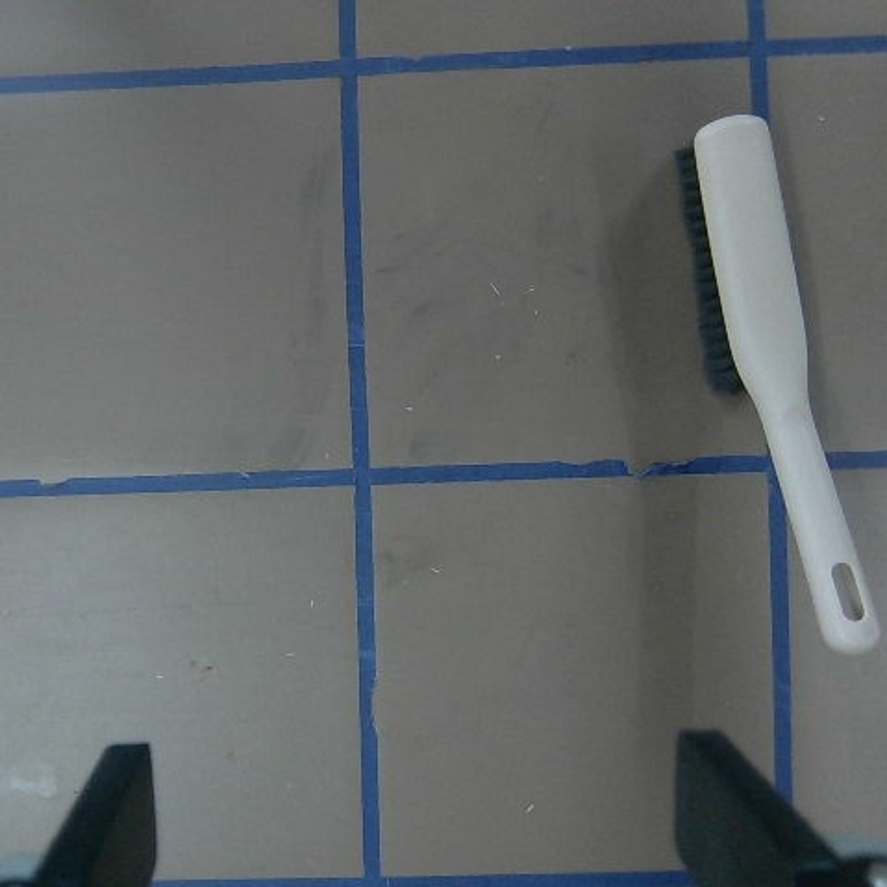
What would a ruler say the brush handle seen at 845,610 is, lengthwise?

0.120 m

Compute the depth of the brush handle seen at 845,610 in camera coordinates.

0.409 m

